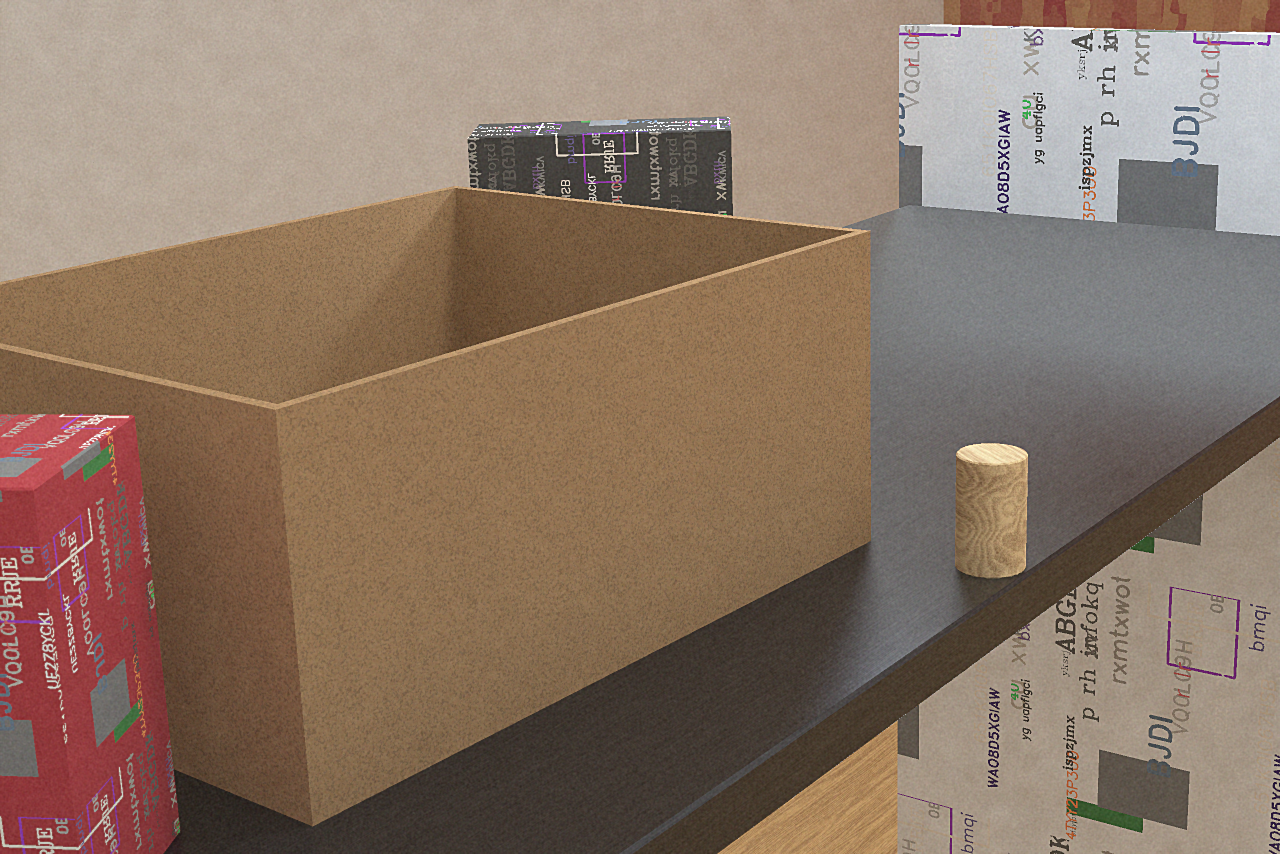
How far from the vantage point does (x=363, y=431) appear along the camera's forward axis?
76.7 centimetres

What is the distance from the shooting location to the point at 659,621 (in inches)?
36.82

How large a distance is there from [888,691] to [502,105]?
4010 mm

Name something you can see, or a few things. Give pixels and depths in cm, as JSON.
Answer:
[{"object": "cylinder", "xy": [991, 510], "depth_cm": 100.1}]

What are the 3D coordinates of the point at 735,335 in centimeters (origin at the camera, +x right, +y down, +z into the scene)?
(4.6, -4.4, 94.7)

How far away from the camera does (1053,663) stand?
208.4cm

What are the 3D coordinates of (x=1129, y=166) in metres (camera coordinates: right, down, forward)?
(0.469, -0.249, 1.899)

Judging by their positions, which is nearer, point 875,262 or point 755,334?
point 755,334

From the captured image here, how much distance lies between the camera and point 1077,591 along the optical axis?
2.046 metres

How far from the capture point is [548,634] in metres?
0.873

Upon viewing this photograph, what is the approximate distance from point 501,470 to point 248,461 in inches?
4.84

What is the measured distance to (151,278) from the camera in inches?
40.89

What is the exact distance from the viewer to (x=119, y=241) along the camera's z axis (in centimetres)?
433.3

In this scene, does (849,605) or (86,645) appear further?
(849,605)

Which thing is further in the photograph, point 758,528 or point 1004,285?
point 1004,285

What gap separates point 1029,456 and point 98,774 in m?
0.674

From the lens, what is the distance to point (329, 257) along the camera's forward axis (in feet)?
3.715

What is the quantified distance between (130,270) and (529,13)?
3.860 meters
